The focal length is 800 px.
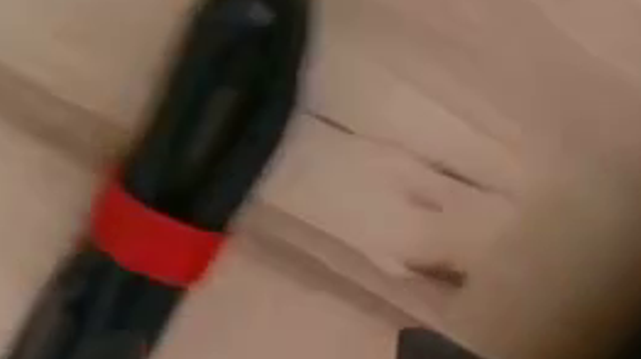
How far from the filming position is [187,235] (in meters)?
0.167

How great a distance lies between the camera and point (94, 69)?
17.0 centimetres

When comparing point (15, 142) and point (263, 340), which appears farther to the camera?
point (263, 340)

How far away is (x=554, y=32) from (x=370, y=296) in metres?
0.072

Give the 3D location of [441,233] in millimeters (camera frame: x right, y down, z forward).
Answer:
(28, 13, 193)

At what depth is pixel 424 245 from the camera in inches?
7.59

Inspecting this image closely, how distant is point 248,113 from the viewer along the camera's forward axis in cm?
16.7

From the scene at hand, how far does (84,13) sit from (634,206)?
13.3cm

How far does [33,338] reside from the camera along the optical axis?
18.0cm

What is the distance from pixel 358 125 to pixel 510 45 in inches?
1.44

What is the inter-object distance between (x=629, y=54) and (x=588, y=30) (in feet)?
0.037

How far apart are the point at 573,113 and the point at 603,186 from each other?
0.064 ft

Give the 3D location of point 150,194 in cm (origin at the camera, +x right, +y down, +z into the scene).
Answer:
(-3.6, 0.3, 16.6)

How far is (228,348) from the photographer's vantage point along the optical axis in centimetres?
19.4

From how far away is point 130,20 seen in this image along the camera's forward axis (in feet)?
0.552

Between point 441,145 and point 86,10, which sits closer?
point 86,10

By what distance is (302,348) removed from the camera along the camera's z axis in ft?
0.645

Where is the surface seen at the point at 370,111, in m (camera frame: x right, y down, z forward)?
(0.010, -0.015, 0.182)

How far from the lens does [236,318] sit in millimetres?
192

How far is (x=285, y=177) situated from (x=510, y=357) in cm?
7.4

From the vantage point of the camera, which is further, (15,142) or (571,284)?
(571,284)
